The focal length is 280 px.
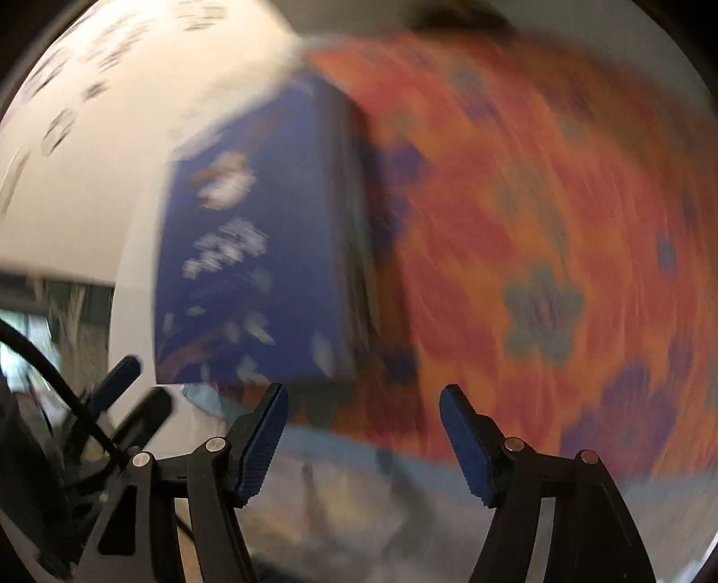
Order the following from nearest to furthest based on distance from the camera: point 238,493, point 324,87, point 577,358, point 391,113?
point 238,493
point 577,358
point 324,87
point 391,113

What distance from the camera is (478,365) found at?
15.4 centimetres

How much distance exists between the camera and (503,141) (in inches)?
5.96

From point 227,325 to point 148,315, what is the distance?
0.873 feet

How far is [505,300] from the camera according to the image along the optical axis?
15.0 centimetres

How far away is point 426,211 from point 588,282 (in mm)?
118

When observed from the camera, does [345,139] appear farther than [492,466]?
Yes

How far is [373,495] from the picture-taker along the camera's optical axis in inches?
6.75

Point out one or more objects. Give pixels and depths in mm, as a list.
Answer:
- blue book (260, 251): 143 mm

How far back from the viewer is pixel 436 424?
160 mm

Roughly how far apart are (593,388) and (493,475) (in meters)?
0.124

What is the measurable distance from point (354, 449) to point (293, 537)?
12.9 centimetres

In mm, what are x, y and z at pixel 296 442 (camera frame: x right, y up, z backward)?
(-50, -95, -192)

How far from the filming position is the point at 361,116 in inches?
7.51

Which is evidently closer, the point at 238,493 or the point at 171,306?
the point at 238,493

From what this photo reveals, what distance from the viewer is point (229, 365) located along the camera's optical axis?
0.146m

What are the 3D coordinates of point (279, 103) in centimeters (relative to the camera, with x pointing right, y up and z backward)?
(-6.1, 15.7, -15.1)

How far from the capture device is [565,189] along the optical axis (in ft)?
0.447
